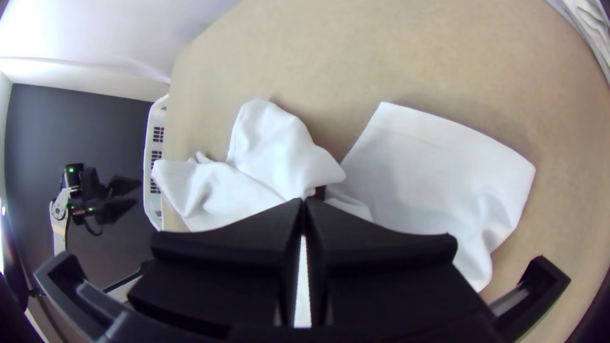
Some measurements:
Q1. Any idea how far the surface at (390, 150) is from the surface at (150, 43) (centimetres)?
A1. 92 cm

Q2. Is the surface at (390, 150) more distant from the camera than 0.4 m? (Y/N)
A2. N

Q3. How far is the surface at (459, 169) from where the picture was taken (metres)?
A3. 0.15 m

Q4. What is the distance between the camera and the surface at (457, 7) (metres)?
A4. 0.15 m

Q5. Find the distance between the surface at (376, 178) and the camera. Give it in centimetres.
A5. 20 cm

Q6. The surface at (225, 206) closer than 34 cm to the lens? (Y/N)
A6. Y

